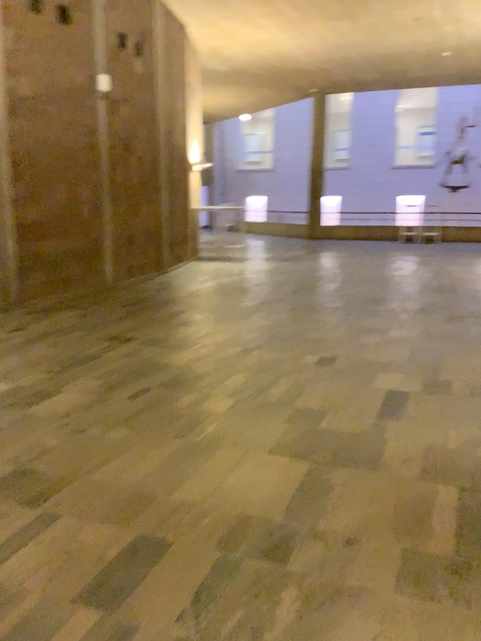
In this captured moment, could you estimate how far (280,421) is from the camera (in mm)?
3562

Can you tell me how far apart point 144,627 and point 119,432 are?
1585 millimetres

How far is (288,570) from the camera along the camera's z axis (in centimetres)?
216

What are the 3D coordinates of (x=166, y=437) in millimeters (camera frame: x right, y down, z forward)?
(-424, 668, 3305)

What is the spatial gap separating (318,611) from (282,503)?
0.70 m

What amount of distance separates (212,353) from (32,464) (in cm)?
221

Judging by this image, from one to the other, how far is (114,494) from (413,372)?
2715mm

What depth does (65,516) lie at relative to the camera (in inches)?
98.1

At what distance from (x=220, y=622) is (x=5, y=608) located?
0.73 metres

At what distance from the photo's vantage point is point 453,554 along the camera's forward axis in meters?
2.25

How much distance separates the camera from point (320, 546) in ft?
7.56

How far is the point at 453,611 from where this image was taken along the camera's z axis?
196cm

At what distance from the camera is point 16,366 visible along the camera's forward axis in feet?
15.0

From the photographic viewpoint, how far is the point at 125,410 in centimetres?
371

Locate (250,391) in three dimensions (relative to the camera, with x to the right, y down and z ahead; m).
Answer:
(0.07, 0.50, 4.10)

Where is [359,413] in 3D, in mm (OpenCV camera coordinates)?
(757, 595, 3714)

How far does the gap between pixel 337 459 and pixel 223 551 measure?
991mm

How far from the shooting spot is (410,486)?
277 cm
